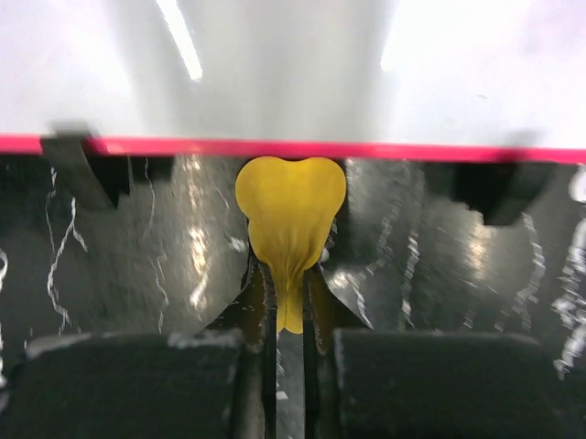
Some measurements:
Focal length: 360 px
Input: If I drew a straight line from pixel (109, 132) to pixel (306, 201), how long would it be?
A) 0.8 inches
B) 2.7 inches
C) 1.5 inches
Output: B
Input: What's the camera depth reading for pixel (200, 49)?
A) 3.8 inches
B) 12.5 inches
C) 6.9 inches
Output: A
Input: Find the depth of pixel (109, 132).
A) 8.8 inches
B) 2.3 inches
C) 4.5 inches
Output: C
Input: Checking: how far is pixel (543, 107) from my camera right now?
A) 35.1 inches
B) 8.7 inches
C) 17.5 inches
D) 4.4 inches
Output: D
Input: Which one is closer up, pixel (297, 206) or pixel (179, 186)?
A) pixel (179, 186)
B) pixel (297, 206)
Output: B
